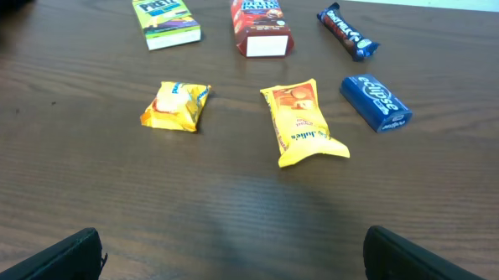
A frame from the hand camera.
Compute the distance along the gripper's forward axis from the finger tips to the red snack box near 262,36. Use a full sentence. In the pointing direction, the distance still to close between the jaws and the red snack box near 262,36 is 31.7 centimetres.
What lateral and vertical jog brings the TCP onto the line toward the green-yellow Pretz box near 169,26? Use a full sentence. Getting the TCP in line with the green-yellow Pretz box near 169,26 takes 8.4 centimetres left and 7.1 centimetres up.
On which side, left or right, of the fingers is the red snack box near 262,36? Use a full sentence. To reach the red snack box near 262,36, the hand has to go right.
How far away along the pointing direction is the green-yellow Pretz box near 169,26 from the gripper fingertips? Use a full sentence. In the gripper's forward direction, the gap from the tips to the green-yellow Pretz box near 169,26 measures 34.6 centimetres.
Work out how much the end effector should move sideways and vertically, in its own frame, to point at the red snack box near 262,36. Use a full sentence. The sideways and vertical offset from the gripper's axis to the red snack box near 262,36 is 4.4 centimetres right and 5.8 centimetres up.
